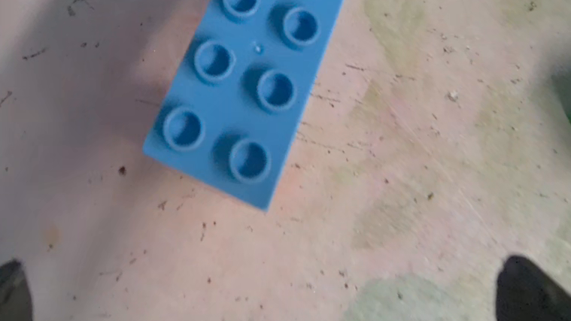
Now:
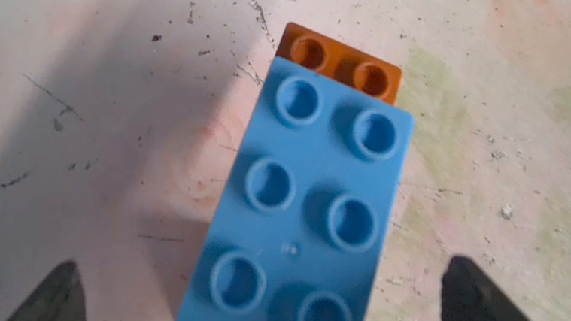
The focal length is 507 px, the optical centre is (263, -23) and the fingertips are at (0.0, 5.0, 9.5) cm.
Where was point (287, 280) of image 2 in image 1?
[251, 63]
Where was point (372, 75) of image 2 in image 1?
out of view
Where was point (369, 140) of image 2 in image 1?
out of view
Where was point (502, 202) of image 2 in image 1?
[449, 87]
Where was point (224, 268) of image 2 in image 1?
[205, 51]
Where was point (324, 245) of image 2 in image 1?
[282, 44]
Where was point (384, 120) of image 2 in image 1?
out of view
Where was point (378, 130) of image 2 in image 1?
out of view
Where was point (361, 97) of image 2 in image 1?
out of view
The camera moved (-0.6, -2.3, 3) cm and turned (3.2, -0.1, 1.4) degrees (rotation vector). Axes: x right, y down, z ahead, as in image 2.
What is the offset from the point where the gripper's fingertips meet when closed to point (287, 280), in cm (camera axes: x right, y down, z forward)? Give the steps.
In image 1: (251, 63)
Lens distortion: small
Without the rotation = (251, 63) rotated by (-3.2, 0.1, -1.4) degrees = (254, 93)
Disparity in y = 93 - 280 = -187 px
Pixels from centre = 93 - (-23) = 116 px
Depth = (focal length * move down - pixels from centre * move ahead) / disparity = (507 * (-2.3) - 116 * 3) / (-187) = (-1166.1 - 348) / (-187) = -1514.1 / (-187) = 8.1 cm
Right of the camera ~ 0.4 cm
Down from the camera ~ 4.5 cm
From the fingertips = (right, down, depth) - fingertips = (0.4, 4.5, 8.1) - (0.0, 5.0, 9.5) = (0.4, -0.5, -1.4) cm
Would the fingertips close on that exact spot? maybe
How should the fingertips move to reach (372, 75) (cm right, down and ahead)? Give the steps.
In image 1: out of view, so can't triangulate
Depth ~ 11.7 cm
Right of the camera ~ 2.5 cm
Down from the camera ~ 2.1 cm
From the fingertips = (right, down, depth) - fingertips = (2.5, 2.1, 11.7) - (0.0, 5.0, 9.5) = (2.5, -2.9, 2.2) cm
Would the fingertips close on that exact spot? no
